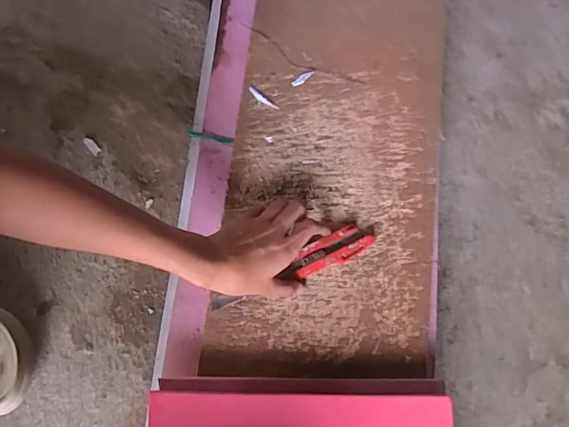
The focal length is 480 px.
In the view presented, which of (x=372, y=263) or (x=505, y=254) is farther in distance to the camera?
(x=505, y=254)

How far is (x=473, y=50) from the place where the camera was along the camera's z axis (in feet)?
2.292

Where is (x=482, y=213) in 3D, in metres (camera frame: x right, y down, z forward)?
(0.234, 0.001, 0.638)

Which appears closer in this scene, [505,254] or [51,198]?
[51,198]

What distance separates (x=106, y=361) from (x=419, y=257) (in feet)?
1.168

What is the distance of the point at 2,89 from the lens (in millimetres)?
565

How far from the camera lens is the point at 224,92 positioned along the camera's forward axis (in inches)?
21.81

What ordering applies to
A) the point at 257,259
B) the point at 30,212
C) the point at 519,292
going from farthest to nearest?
the point at 519,292 → the point at 257,259 → the point at 30,212

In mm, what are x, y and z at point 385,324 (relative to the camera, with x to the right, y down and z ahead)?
(98, 113, 506)

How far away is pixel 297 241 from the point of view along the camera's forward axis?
460 millimetres

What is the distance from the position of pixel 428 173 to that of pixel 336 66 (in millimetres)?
159

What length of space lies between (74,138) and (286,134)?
0.854 feet

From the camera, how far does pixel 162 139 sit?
1.924 feet

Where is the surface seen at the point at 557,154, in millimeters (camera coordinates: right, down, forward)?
(335, -72, 680)

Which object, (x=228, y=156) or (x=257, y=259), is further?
(x=228, y=156)

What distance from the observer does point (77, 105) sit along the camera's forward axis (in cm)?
57.5

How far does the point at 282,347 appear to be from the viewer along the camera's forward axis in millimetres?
480

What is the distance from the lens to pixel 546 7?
2.430ft

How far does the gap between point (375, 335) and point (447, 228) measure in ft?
0.610

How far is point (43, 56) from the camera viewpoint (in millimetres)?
585

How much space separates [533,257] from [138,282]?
1.548 feet

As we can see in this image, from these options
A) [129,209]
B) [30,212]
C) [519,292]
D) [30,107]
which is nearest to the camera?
[30,212]

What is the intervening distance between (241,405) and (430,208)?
29.0 centimetres
